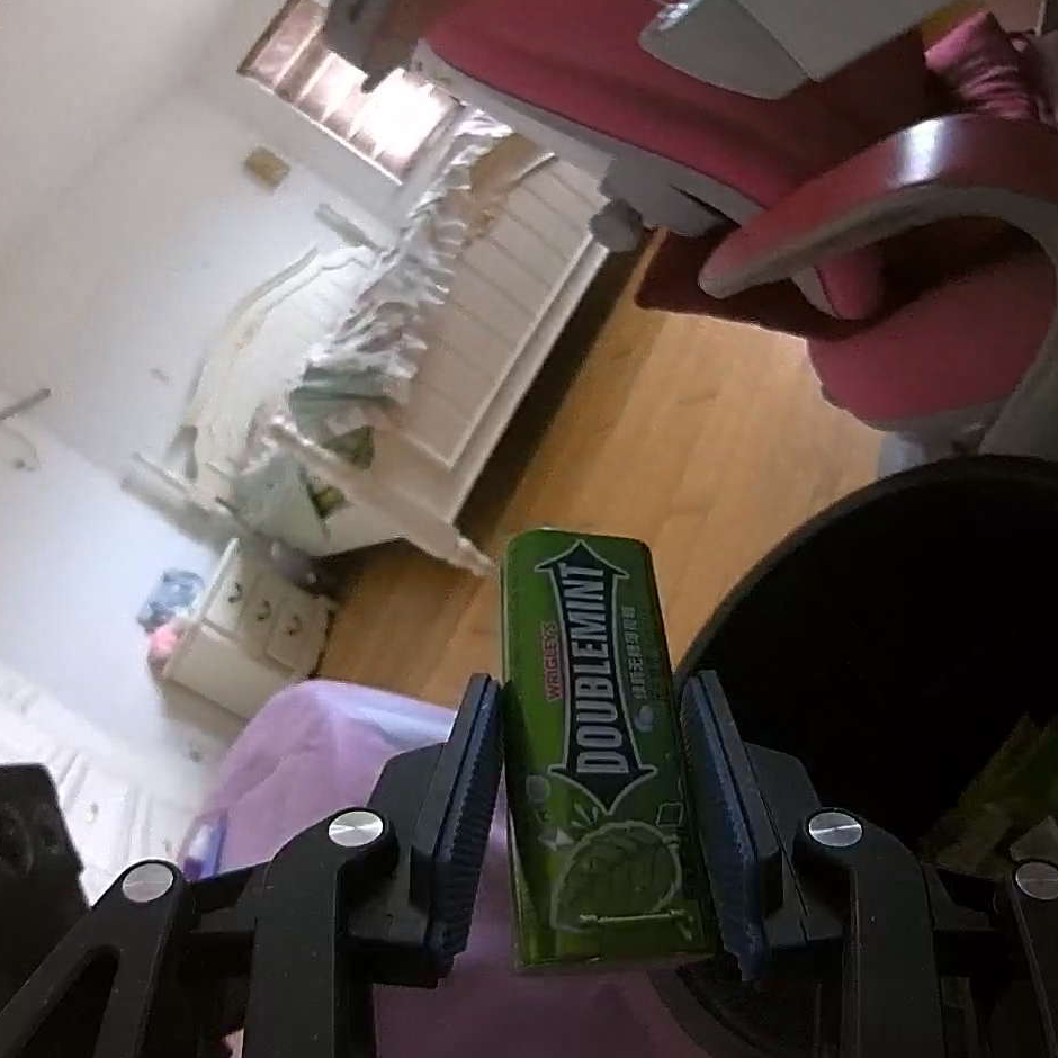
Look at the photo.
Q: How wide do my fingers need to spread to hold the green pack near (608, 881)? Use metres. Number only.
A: 0.029
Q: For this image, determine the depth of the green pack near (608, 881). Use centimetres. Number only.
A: 9.6
